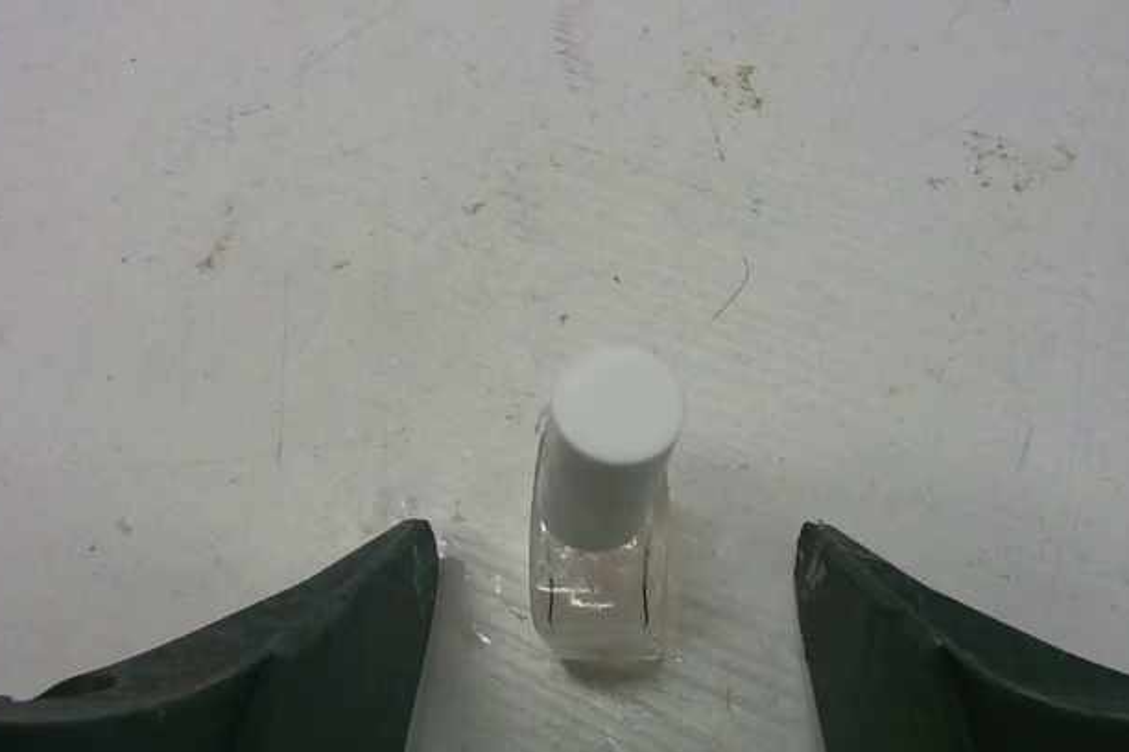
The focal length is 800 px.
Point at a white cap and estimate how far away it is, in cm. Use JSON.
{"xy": [618, 406], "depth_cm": 8.9}
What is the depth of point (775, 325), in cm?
17.4
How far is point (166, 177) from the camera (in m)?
0.20
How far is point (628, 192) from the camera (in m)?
0.19
